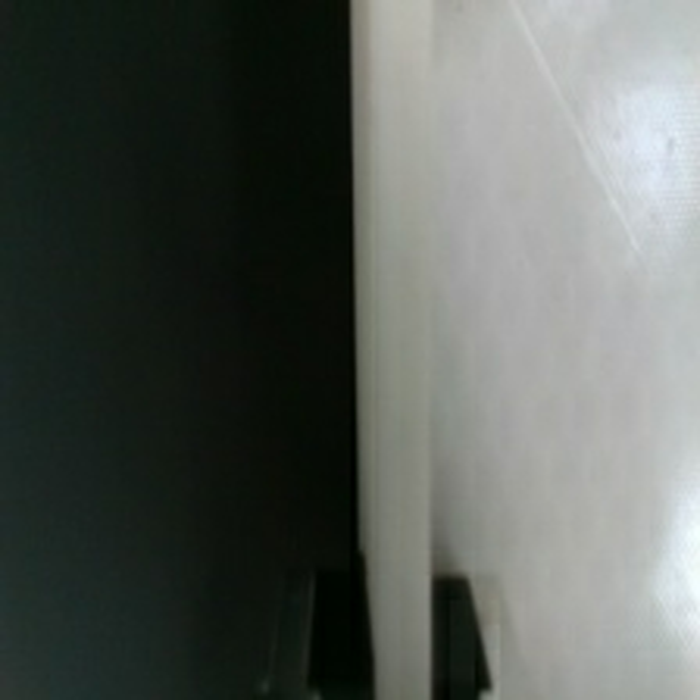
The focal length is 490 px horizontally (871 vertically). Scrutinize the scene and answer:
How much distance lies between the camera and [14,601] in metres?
0.116

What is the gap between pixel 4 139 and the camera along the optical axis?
10.4 cm
